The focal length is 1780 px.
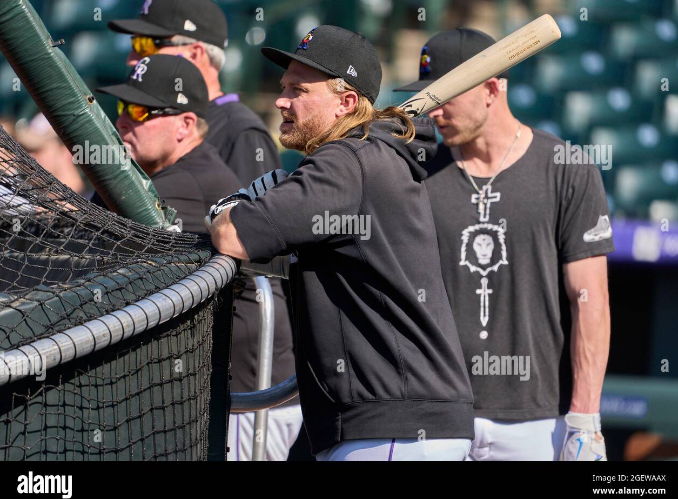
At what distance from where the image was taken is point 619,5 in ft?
38.7

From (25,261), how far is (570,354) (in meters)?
1.99

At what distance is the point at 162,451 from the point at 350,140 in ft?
2.53

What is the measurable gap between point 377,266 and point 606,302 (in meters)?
1.71

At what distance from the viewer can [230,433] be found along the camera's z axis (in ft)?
17.6

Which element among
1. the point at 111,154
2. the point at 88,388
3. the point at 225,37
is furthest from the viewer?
the point at 225,37

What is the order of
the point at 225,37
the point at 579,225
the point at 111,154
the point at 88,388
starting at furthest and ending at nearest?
the point at 225,37 > the point at 579,225 > the point at 111,154 > the point at 88,388

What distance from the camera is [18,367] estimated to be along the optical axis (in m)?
2.18

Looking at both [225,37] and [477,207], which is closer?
[477,207]

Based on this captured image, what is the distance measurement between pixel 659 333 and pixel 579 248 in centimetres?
417

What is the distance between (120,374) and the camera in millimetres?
2725

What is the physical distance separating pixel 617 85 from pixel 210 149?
700 cm

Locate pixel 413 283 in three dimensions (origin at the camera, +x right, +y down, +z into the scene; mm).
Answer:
(142, 64, 3427)

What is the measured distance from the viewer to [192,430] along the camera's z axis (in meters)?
3.19

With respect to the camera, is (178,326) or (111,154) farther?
(111,154)

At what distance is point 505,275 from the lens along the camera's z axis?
489 cm

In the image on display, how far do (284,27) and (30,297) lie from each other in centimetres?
848

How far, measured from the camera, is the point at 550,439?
4.94 meters

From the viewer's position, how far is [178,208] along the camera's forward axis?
481 centimetres

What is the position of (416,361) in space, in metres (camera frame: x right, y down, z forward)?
(0.14, 0.21, 3.33)

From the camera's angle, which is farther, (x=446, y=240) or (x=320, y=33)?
(x=446, y=240)

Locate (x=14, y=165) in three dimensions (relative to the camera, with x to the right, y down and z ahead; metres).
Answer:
(-0.58, -0.15, 3.19)
